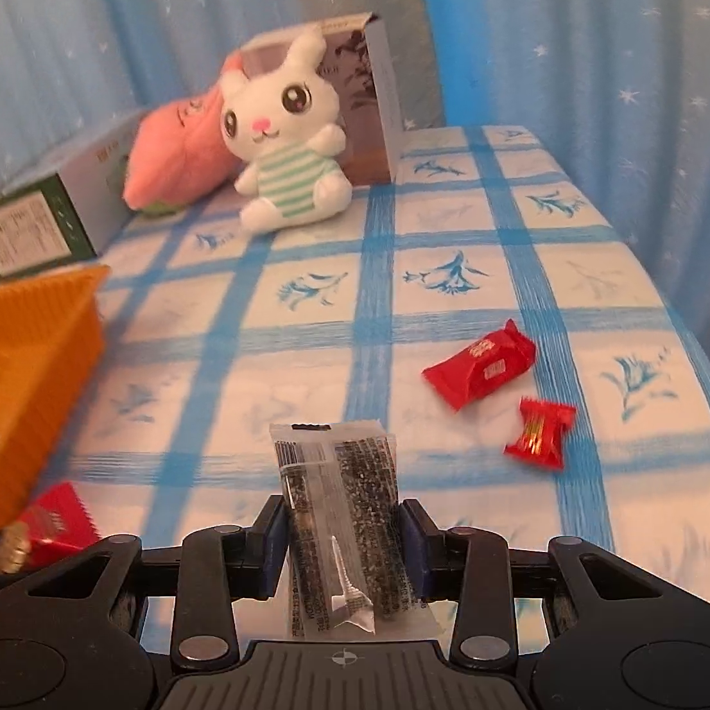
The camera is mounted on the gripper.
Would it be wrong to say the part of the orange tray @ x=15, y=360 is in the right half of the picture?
Yes
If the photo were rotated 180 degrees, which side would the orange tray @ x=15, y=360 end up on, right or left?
Right
